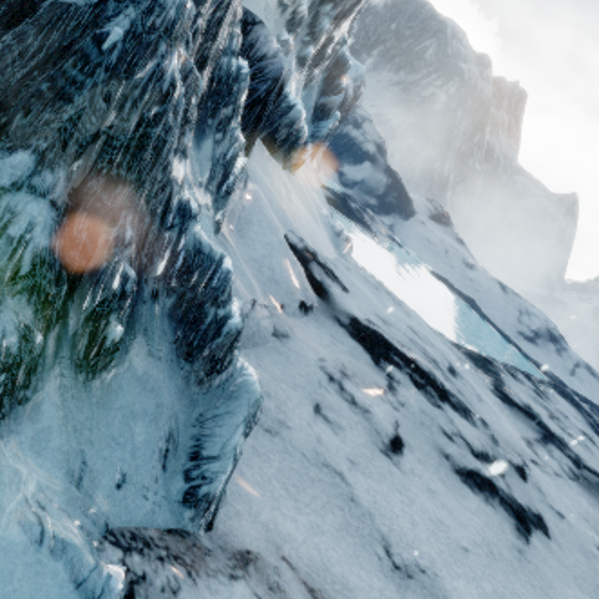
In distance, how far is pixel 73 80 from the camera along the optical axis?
2.93m

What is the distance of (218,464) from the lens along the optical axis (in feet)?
15.4

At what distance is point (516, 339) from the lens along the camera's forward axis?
46965 mm

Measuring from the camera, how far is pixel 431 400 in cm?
1160

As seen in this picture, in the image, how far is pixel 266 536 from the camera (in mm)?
5392

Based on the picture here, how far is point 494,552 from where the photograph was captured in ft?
29.8

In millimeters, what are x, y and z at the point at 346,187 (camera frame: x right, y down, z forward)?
(3751, -9528, 48346)

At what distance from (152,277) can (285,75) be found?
236 inches

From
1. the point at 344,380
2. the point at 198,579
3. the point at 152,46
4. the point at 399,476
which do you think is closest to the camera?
the point at 152,46

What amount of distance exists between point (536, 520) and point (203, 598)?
8.97 meters

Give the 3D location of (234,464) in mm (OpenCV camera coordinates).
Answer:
(-544, 1250, 4800)

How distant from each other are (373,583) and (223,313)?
306 cm

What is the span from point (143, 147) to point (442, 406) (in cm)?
939

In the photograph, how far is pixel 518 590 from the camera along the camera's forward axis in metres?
8.72

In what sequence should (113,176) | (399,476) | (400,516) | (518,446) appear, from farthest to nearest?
(518,446), (399,476), (400,516), (113,176)

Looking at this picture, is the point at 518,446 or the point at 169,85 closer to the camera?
the point at 169,85

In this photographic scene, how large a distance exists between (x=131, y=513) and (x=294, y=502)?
98.1 inches

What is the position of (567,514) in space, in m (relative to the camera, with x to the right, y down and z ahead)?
(5.16, 4.09, 13.36)

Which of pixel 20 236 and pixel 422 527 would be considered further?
pixel 422 527

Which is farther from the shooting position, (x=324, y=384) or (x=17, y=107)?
(x=324, y=384)

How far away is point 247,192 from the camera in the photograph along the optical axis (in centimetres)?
1120

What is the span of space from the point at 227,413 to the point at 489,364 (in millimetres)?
17664

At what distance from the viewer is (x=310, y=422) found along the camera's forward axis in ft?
25.2
